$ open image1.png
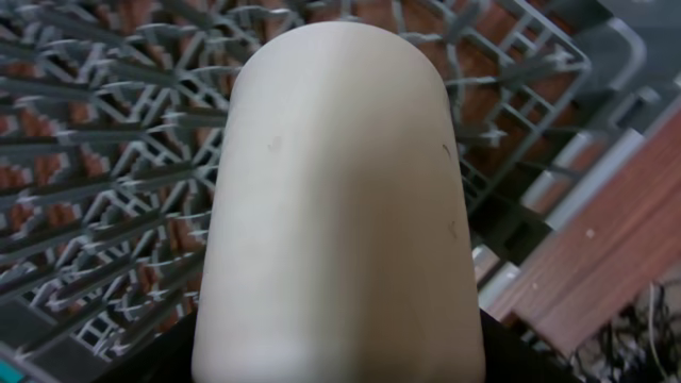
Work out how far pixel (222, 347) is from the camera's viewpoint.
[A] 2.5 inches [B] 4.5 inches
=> A
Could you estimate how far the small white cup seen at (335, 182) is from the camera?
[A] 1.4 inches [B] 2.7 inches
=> B
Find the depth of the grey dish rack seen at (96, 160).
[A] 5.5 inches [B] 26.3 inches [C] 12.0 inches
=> C
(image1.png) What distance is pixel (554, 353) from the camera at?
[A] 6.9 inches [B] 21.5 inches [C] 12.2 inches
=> C
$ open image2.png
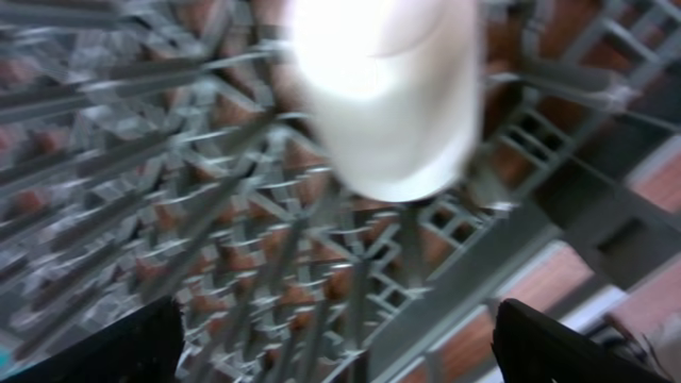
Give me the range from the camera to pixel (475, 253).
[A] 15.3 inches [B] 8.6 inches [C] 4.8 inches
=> B
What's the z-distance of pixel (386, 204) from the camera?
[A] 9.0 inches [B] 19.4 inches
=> A
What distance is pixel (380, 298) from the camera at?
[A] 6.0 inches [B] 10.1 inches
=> B
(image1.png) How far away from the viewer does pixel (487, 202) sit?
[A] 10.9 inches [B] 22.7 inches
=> A
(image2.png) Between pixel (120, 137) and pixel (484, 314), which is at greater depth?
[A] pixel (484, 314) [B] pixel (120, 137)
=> B
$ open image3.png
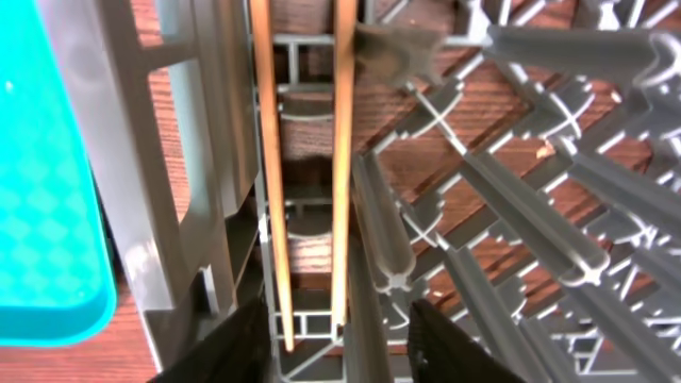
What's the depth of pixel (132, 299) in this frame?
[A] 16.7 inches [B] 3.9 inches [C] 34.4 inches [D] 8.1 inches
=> D
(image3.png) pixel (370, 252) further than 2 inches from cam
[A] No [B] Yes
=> B
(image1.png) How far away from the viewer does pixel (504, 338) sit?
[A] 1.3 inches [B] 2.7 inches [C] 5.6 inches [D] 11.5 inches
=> B
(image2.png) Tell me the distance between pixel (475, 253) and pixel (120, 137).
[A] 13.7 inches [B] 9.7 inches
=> B
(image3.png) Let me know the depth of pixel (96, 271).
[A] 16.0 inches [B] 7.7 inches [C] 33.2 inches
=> B
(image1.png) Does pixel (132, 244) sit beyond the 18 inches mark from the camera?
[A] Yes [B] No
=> B
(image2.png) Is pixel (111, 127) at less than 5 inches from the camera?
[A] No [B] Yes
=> A
